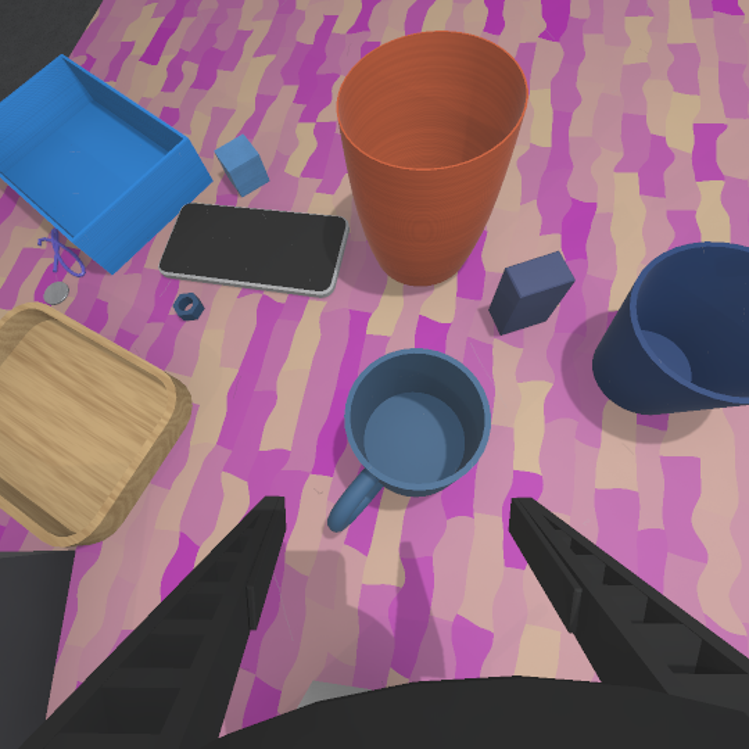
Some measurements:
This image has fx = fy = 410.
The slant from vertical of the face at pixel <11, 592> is 0°.
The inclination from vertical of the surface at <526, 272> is 90°.
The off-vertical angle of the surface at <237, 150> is 90°.
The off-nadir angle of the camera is 19°.
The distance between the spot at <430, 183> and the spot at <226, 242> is 199 millimetres.
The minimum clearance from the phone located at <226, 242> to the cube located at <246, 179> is 15 millimetres.
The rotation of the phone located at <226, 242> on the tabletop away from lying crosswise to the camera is 11°.
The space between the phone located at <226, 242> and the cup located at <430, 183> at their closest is 21 millimetres.
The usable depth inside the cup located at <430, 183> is 119 millimetres.
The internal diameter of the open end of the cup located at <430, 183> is 94 millimetres.
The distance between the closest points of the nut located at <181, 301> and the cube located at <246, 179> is 102 millimetres.
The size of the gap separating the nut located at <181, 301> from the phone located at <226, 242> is 14 millimetres.
